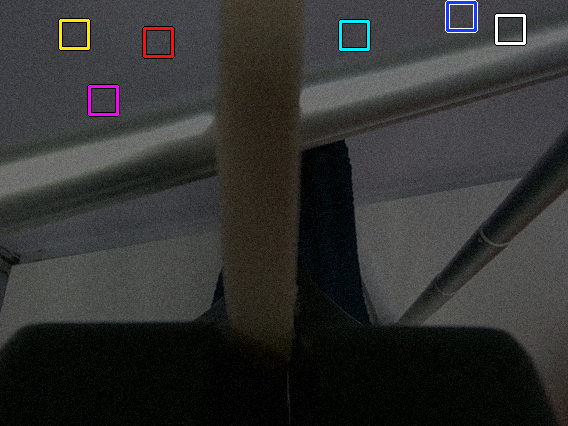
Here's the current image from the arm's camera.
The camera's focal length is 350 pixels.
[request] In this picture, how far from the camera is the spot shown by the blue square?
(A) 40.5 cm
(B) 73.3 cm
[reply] A
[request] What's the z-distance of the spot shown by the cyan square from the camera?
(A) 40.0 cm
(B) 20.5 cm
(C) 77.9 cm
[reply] A
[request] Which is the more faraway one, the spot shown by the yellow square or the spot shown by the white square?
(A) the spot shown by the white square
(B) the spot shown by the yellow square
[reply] B
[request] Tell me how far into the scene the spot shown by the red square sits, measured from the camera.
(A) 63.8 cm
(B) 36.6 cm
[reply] B
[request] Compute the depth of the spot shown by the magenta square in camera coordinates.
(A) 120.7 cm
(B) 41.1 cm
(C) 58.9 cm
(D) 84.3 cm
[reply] B
